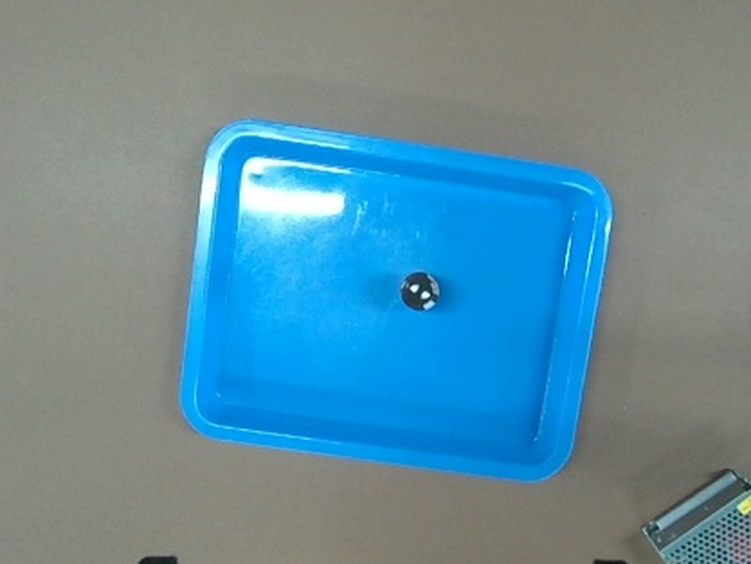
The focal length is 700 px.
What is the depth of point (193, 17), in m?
0.57
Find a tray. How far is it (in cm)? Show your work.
Pixel: (296, 345)
Opposite edges: (194, 274), (593, 331)
Size in pixels = sqrt((593 - 194)^2 + (331 - 274)^2) = 403 px
Physical size: about 33.2 cm
Depth = focal length * physical size / size in pixels = 700 * 33.2 / 403 = 57.7 cm
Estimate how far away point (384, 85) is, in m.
0.58
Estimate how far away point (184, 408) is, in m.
0.58
